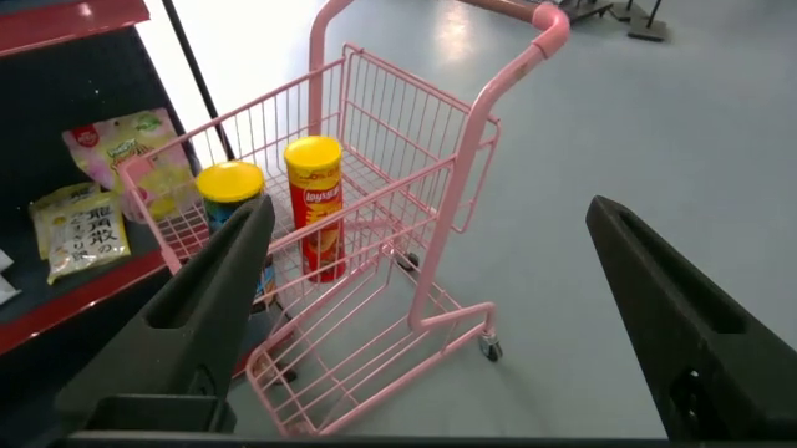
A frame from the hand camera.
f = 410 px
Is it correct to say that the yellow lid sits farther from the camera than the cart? No
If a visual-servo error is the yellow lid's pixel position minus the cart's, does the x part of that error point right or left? Left
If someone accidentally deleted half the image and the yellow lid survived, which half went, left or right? Right
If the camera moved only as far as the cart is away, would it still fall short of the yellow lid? No
